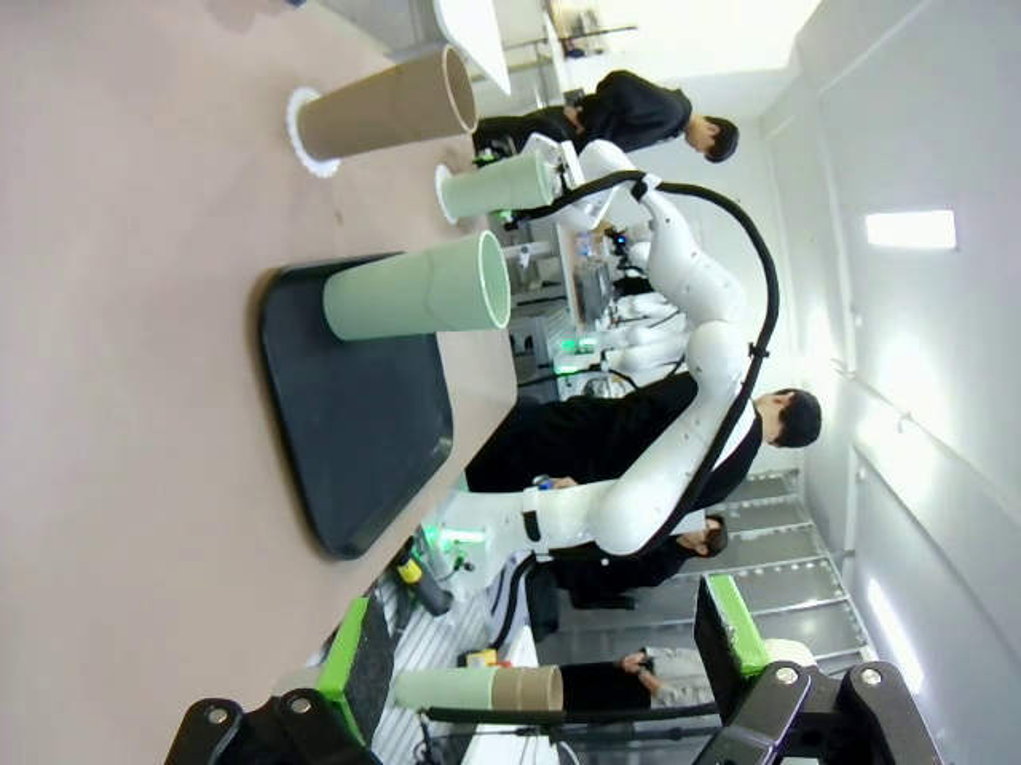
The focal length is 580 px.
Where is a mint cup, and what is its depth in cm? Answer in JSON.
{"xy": [452, 286], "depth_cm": 47.2}
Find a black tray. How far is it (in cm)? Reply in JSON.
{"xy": [362, 407], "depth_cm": 57.4}
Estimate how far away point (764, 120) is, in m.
4.342
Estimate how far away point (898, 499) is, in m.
2.968
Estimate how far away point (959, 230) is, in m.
2.064
